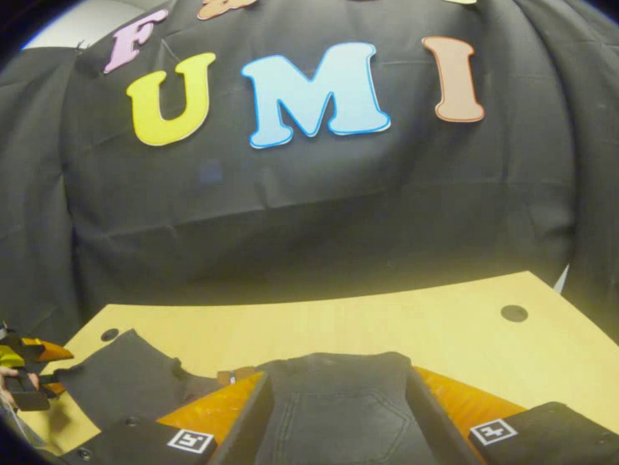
Input: If you measured straight from the surface at (150, 245) to the surface at (256, 263) with a ruler, what would you get in m? Answer in JSON.
Output: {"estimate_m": 0.294}
Input: The surface at (312, 161) — depth in m? Answer in JSON.
Output: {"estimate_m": 0.503}
Input: So how far away from us is the surface at (256, 263) in this picture in m? Answer in JSON.
Output: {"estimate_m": 0.582}
Input: Can you tell if the surface at (462, 329) is closer to the camera than the surface at (150, 245)? Answer in JSON.
Output: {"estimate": true}
Input: Please report the distance between the lens and the surface at (296, 61). Use m. Answer in JSON.
Output: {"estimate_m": 0.426}
